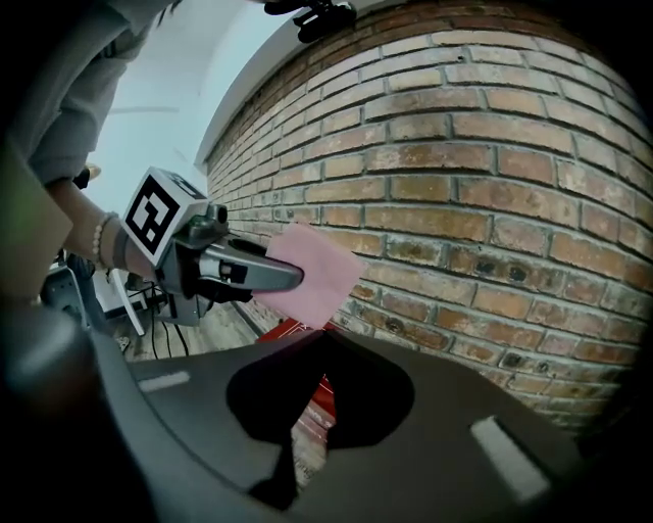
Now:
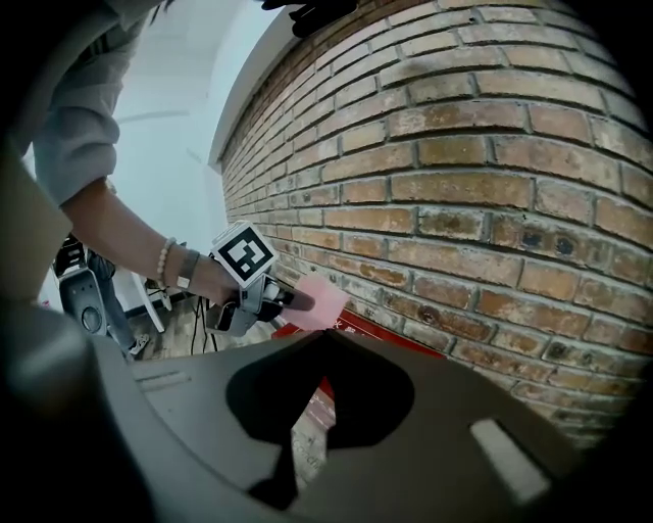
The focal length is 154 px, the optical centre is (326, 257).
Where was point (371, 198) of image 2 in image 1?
[348, 223]
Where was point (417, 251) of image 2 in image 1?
[384, 272]
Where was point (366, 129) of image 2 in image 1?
[347, 159]
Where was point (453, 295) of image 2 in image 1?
[414, 310]
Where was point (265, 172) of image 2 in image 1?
[252, 182]
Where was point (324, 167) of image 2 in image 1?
[308, 188]
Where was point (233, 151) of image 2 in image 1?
[220, 155]
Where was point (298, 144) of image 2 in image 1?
[285, 162]
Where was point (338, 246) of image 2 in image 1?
hidden
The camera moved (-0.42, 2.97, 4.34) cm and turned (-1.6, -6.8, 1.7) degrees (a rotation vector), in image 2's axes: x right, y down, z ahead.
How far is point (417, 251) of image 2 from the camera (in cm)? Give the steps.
In image 1: (384, 272)
Lens distortion: too large to triangulate
Depth by eye ~ 26.2 cm
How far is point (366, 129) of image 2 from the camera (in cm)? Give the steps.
In image 1: (347, 159)
Lens distortion: too large to triangulate
Depth by eye ~ 25.9 cm
